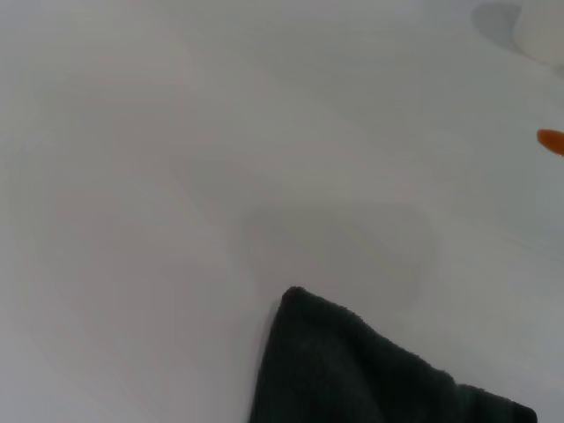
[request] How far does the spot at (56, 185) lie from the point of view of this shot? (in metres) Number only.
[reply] 0.258
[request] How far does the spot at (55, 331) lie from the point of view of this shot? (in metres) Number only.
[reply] 0.213
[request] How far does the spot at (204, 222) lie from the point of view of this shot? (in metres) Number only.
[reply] 0.257
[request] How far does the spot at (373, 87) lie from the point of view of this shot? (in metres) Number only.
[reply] 0.345
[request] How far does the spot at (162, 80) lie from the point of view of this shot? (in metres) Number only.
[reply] 0.318
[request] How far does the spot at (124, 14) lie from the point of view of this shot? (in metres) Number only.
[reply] 0.353
